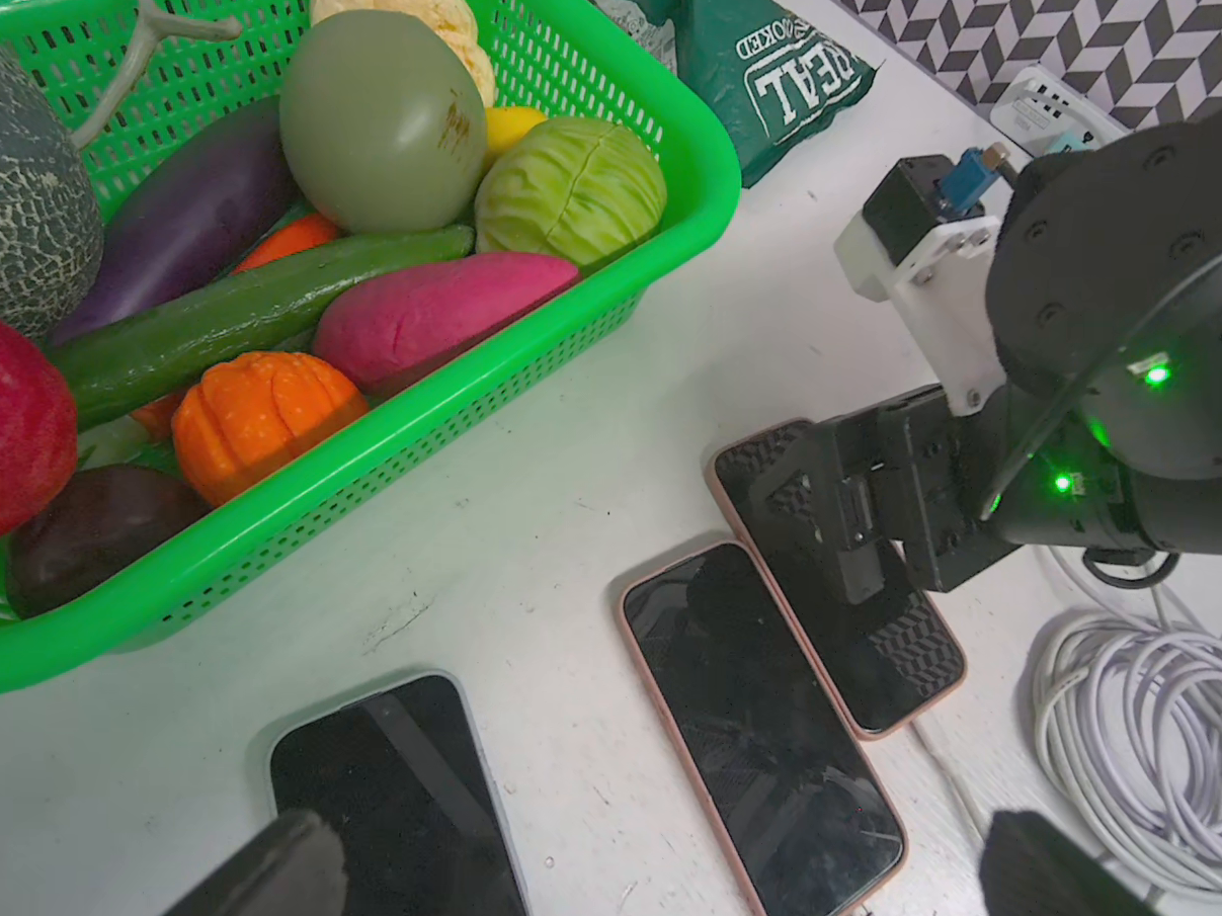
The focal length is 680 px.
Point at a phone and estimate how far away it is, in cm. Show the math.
Location: (783, 776)
Edge pixels: (692, 778), (833, 705)
Size in the image = sqrt((833 - 692)^2 + (778 - 705)^2) = 159 px
Physical size ≈ 7.0 cm
Depth = focal length * physical size / size in the image = 680 * 7.0 / 159 = 29.9 cm
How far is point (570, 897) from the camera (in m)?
0.26
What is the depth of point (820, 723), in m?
0.30
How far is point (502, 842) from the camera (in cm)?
25.7
